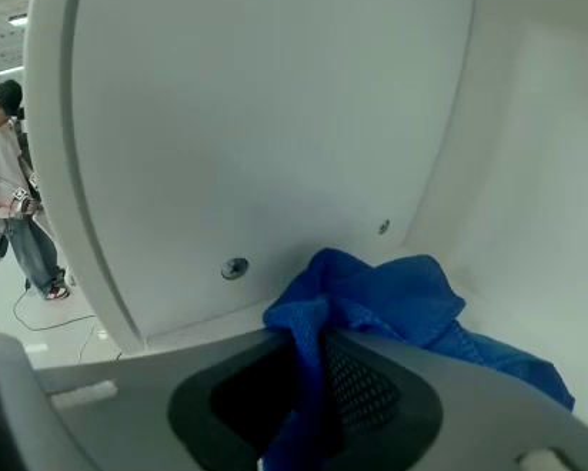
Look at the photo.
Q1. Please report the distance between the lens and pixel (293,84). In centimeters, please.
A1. 8.5 cm

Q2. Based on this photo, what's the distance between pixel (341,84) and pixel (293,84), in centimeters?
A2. 2.8 cm

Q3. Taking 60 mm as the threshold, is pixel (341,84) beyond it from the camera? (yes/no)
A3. yes

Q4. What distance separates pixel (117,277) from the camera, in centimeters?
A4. 8.5 cm

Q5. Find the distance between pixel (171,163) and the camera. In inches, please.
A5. 3.1 in

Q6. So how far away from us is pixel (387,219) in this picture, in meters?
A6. 0.172 m

